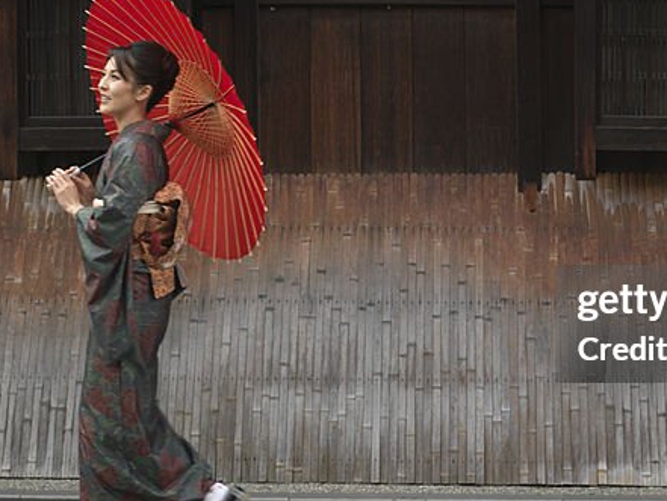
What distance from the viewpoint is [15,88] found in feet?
27.9

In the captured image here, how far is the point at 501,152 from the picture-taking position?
840 centimetres

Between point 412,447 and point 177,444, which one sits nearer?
point 177,444

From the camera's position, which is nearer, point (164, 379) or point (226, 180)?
point (226, 180)

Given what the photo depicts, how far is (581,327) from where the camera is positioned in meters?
8.05

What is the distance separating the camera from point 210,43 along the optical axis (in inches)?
335

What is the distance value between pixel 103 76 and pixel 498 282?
290 centimetres

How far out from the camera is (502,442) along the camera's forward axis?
7.85 meters

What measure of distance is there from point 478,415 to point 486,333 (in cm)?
48

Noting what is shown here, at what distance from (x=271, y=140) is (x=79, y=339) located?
1.66 metres

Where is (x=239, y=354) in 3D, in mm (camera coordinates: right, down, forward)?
(-546, 606, 8139)

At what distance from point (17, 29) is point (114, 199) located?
8.88 feet

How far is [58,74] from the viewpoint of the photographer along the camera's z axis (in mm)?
8591

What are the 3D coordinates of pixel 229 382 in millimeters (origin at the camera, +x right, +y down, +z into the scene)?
(-604, 760, 8097)

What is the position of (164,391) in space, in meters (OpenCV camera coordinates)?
(-0.98, 0.81, 8.13)

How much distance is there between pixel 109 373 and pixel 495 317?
8.53ft

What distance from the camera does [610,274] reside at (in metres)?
8.15

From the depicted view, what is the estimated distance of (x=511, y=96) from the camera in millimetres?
8356

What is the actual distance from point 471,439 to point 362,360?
2.54ft

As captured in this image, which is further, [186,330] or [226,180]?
[186,330]

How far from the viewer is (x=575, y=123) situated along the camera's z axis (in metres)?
8.22
